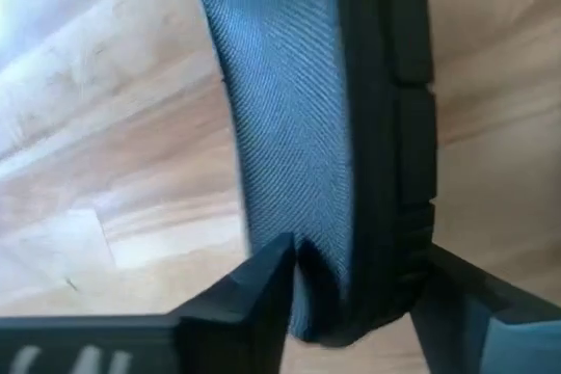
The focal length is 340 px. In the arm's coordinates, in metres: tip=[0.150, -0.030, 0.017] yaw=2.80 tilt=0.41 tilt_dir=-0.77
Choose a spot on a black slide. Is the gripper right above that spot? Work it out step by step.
Black slide: pixel (351, 216)
Where the gripper would land: (350, 245)
Gap right in the picture ~ 0.007 m
Gap up in the picture ~ 0.016 m
Picture right, in the arm's axes = (cos(yaw), sin(yaw)) = (cos(2.80), sin(2.80)) = (-0.942, 0.335)
Picture up, in the arm's axes = (-sin(yaw), cos(yaw)) = (-0.335, -0.942)
Move = gap right * picture right + gap up * picture up = 0.007 * (-0.942, 0.335) + 0.016 * (-0.335, -0.942) = (-0.012, -0.013) m
Goal = tip + move = (0.150, -0.030) + (-0.012, -0.013) = (0.138, -0.043) m
Length of the move = sqrt((-0.012)**2 + (-0.013)**2) = 0.018 m
Lined up (within 0.02 m)? 0.018 < 0.02, so yes
